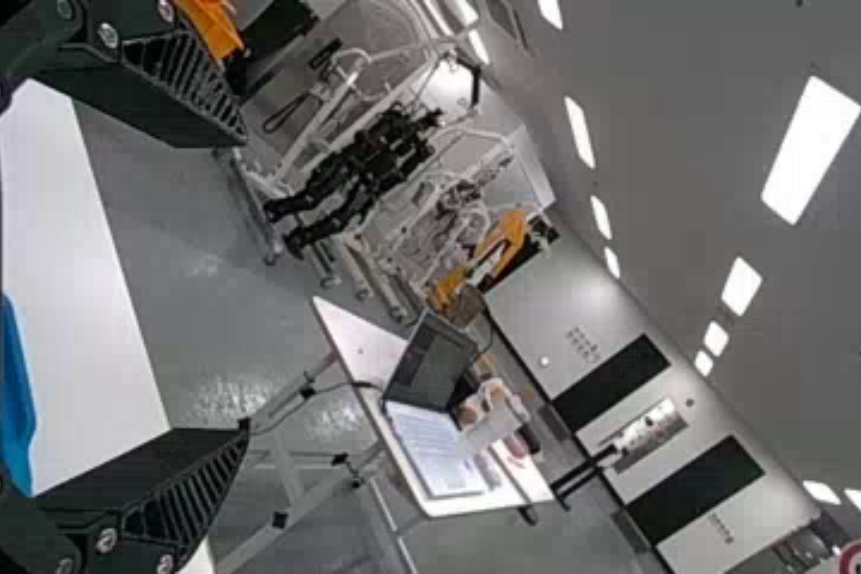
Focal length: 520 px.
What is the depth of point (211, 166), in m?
3.48
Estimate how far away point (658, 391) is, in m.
7.46
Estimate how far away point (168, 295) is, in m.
2.14
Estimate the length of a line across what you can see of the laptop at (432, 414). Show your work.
True size ≈ 39.4 cm
Opposite edges: (424, 314), (439, 495)
Size in pixels = √((439 - 424)² + (495 - 314)²) = 182 px
